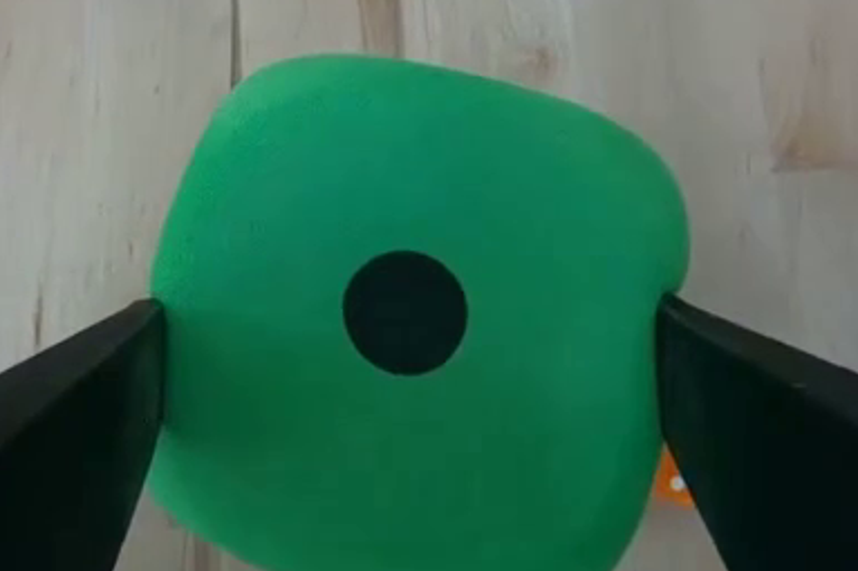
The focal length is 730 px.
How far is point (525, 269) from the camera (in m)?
0.099
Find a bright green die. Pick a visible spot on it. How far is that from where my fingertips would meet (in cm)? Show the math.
Where the fingertips would meet: pixel (411, 325), depth ≈ 11.0 cm
Bright green die: pixel (420, 263), depth ≈ 9.9 cm
Ahead = object depth - fingertip depth = 9.9 - 11.0 = -1.1 cm
Right of the fingertips ≈ 0.0 cm
Down from the fingertips ≈ -1.0 cm
Straight-line distance = √(ahead² + right² + down²) = √((-1.1)² + 0.0² + (-1.0)²) = 1.5 cm
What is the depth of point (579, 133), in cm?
10.4
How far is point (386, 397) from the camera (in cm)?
9.7
